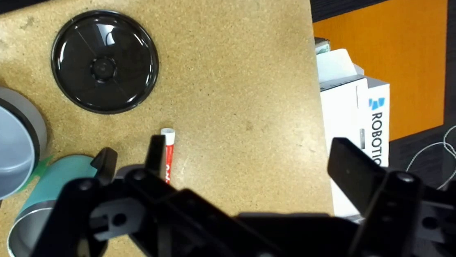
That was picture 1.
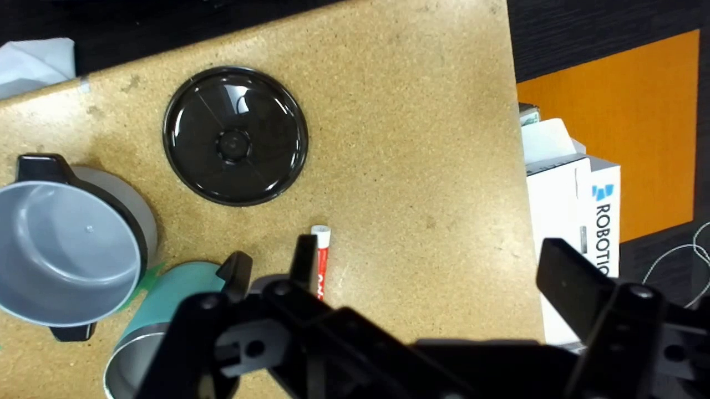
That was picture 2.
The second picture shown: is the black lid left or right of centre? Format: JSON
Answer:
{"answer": "left"}
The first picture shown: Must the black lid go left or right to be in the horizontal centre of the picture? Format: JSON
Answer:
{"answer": "right"}
